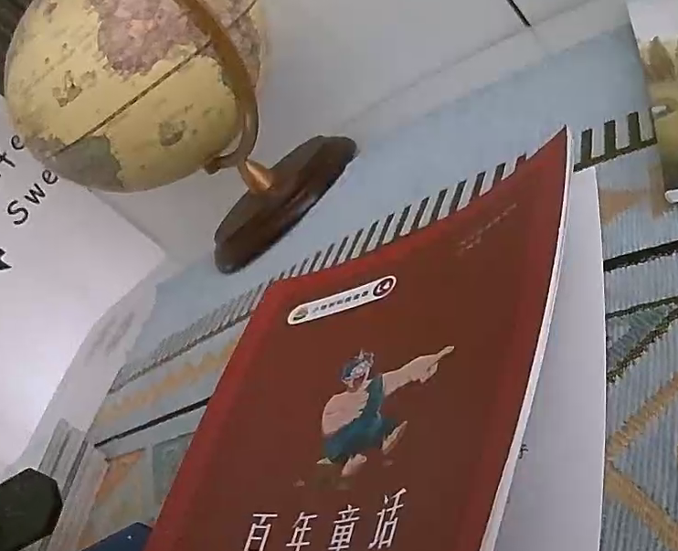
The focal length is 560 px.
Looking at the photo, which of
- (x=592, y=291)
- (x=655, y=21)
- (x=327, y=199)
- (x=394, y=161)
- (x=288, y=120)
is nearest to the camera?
(x=592, y=291)

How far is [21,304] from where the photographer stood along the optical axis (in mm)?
1602

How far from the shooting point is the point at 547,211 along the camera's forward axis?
0.168 meters

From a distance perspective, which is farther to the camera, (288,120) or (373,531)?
(288,120)

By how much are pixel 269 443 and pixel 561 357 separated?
10.6 centimetres

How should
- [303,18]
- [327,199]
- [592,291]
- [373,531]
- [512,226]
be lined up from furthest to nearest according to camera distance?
[303,18]
[327,199]
[512,226]
[592,291]
[373,531]

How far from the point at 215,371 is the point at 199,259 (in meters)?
0.250

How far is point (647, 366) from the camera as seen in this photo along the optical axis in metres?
0.120

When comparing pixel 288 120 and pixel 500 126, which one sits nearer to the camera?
pixel 500 126

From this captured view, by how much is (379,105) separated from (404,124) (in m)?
0.098

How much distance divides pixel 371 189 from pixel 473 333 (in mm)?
186

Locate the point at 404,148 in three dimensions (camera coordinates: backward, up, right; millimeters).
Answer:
(-339, 79, 38)

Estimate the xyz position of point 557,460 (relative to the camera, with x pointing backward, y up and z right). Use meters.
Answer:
(-0.120, -0.042, 0.051)

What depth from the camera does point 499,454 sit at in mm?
113

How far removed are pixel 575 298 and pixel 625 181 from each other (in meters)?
0.054

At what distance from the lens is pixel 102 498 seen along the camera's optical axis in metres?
0.328

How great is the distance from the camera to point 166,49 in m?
0.308

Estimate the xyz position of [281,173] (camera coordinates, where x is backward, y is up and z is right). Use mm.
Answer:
(-431, 80, -44)

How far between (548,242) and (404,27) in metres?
0.326

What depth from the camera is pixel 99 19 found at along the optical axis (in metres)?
0.292

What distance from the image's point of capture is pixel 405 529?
4.66 inches

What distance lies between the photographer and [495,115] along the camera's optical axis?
0.284 meters

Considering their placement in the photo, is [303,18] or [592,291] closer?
[592,291]
